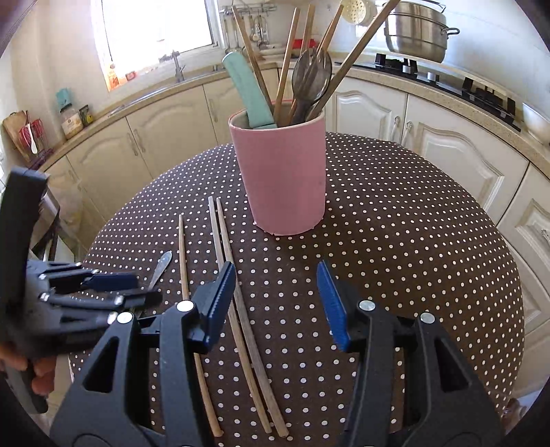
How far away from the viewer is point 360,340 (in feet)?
0.207

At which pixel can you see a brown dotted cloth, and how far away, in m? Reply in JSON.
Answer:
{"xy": [395, 248], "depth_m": 0.179}

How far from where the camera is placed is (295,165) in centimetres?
15.8

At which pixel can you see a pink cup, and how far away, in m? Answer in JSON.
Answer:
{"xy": [280, 175], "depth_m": 0.162}

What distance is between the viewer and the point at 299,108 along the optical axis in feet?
0.530

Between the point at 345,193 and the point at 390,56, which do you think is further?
the point at 390,56

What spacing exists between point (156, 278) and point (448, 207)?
34.8 centimetres

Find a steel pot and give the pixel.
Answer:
[416,31]

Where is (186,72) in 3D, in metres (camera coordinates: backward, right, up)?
(-1.203, -0.662, 1.020)

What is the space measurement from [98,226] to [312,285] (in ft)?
4.670

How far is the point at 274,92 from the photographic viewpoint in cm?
109.3

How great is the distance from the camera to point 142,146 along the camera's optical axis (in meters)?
0.914

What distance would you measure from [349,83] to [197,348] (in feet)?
2.767

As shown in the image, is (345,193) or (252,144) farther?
(345,193)

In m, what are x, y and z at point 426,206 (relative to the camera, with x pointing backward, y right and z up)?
(-0.210, 0.180, 0.007)

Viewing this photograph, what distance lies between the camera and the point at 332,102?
31.01 inches

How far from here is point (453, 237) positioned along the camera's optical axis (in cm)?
17.1

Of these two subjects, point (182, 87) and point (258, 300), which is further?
point (182, 87)

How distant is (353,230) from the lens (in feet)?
0.660

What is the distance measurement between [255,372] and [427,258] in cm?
17.9
